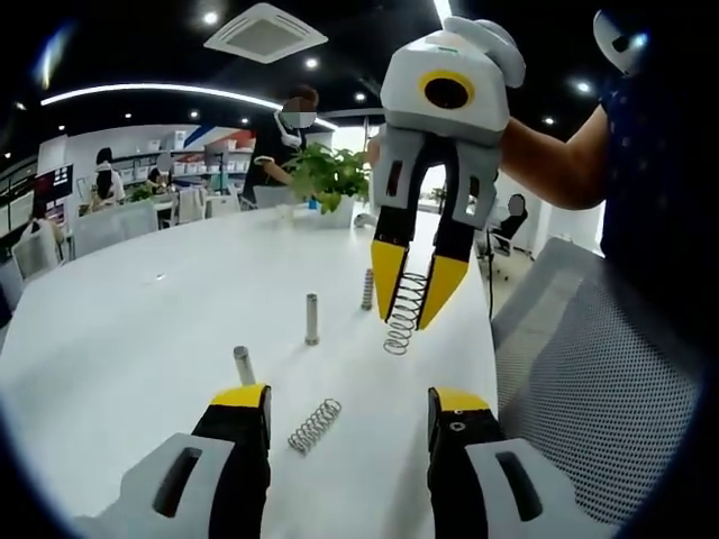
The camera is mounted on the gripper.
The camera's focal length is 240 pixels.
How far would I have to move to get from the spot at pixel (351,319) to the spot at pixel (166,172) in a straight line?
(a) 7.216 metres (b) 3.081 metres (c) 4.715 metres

c

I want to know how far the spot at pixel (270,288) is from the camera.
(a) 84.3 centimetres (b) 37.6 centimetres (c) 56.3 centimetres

b

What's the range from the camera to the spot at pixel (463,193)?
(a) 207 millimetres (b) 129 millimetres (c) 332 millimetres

b

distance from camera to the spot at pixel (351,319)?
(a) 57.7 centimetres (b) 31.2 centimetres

b

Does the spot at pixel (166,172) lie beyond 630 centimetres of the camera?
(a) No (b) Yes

a

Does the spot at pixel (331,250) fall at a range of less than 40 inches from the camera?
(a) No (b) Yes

b

